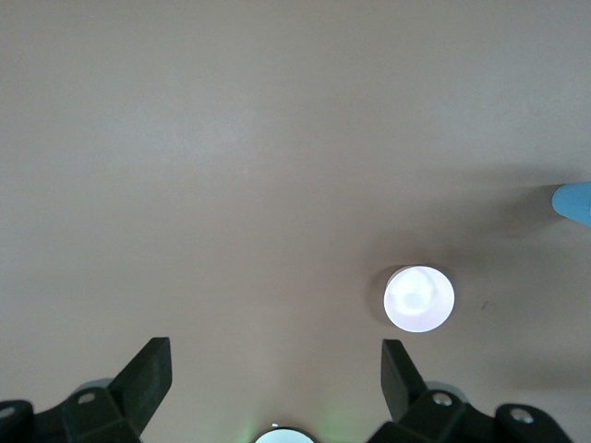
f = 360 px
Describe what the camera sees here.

The view shows a plain, greyish-beige surface with a few objects on it. Two black gripper fingers reach in from the bottom corners, and other items are partly cut off by the edges of the picture.

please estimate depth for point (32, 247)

66.8cm

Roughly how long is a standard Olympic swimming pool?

50 metres

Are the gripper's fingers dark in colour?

Yes, they're black.

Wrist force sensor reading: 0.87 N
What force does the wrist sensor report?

0.87 N

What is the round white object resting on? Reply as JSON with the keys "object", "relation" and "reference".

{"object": "round white object", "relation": "on", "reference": "greyish-beige surface"}

